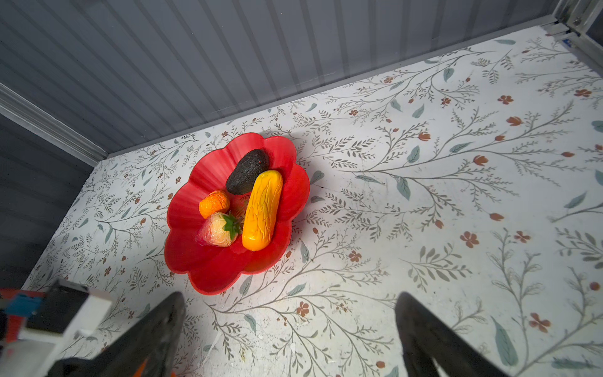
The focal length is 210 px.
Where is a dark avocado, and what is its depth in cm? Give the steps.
Position in the image: (248, 171)
Edges: (231, 193), (264, 151)
Size in pixels = √((264 - 231)² + (193 - 151)²) = 53 px
Real size ≈ 9.0 cm
Depth = focal length × real size / size in pixels = 210 × 9.0 / 53 = 35.7 cm
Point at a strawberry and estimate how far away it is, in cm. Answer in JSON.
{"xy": [215, 233], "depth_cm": 30.9}
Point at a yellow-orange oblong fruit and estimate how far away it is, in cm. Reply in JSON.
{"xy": [262, 210], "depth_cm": 30.9}
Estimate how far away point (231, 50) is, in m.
0.443
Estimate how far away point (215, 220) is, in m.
0.314
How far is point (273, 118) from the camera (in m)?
0.474
